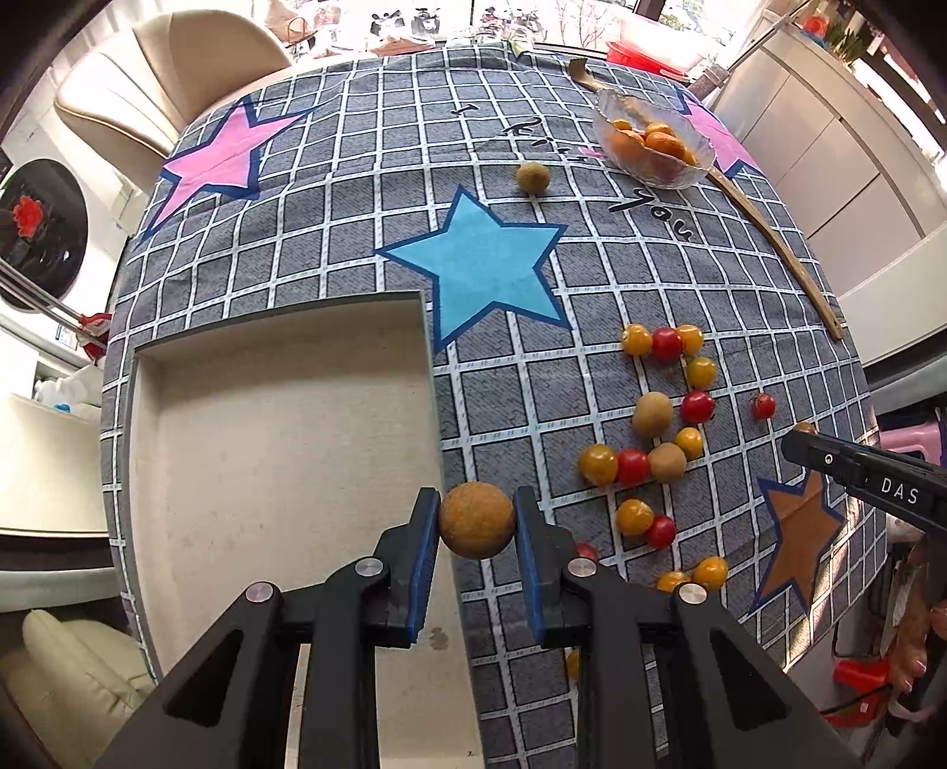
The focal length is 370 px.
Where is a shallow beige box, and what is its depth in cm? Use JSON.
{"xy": [284, 433], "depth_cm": 18.9}
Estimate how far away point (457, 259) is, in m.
0.225
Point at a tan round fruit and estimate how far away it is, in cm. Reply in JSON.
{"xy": [478, 522], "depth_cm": 10.3}
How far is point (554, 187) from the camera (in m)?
0.250
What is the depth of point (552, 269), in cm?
22.9
